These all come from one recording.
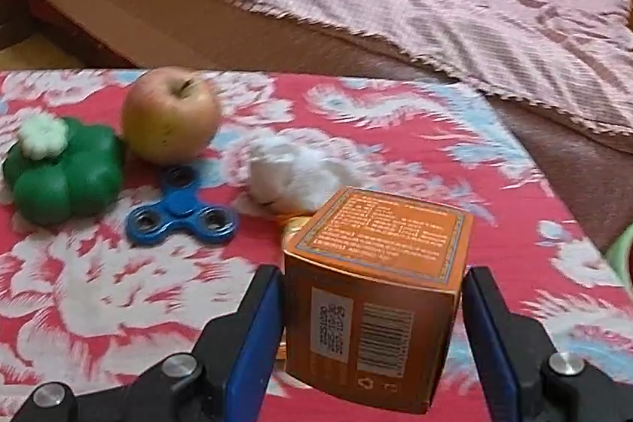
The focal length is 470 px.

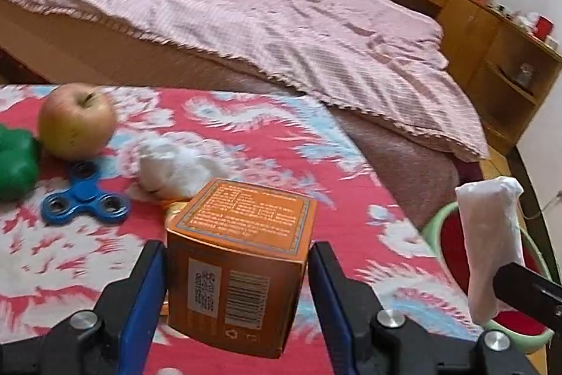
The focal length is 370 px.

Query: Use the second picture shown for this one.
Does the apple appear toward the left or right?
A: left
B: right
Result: A
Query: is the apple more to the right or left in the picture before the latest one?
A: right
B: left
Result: B
